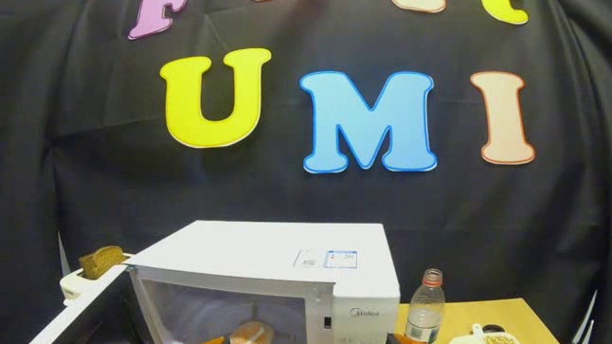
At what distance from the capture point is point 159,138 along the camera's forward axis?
2.635 ft

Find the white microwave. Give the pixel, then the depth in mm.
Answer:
[303, 295], 343 mm

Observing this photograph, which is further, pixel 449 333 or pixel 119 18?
pixel 119 18

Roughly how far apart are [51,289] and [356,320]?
106.0 cm

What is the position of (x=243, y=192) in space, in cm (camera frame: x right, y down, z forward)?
(-16.5, 6.0, 78.0)

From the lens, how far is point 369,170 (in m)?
0.74

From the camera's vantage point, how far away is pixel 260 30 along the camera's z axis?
767 millimetres

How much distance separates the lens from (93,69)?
0.82 meters

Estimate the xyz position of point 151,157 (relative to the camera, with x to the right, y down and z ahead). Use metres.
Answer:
(-0.450, -0.061, 0.808)

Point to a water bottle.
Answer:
[424, 309]

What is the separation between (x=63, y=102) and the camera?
0.81m

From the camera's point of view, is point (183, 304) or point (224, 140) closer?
point (183, 304)

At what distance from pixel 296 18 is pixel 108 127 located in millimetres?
678

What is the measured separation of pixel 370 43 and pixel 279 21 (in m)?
0.26

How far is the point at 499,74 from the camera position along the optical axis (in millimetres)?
681

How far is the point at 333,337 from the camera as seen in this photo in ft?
1.03

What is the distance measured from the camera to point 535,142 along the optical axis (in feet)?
2.16

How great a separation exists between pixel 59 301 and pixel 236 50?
3.623ft

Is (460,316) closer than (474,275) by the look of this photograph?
Yes
